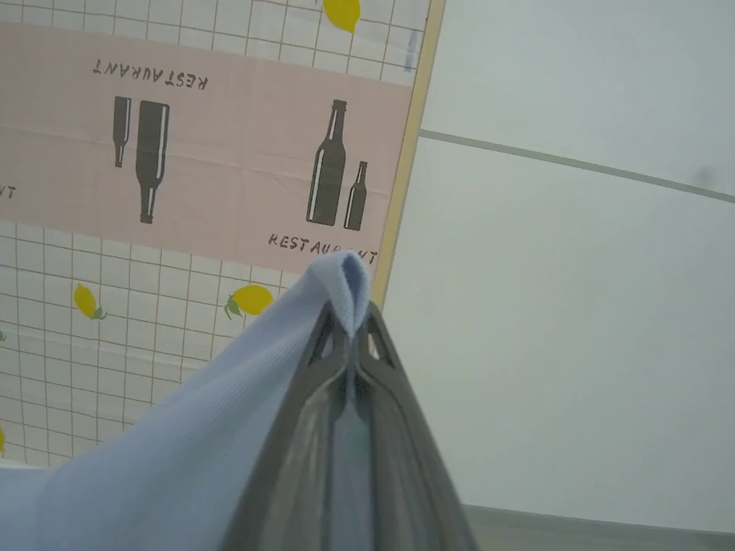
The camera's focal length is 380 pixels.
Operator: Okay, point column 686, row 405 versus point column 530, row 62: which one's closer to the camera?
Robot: point column 530, row 62
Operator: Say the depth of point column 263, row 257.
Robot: 58.3 centimeters
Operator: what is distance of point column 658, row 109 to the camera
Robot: 74.5 centimeters
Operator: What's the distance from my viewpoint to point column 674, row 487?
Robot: 93.1 centimeters
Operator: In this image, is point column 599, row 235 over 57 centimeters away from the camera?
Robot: yes
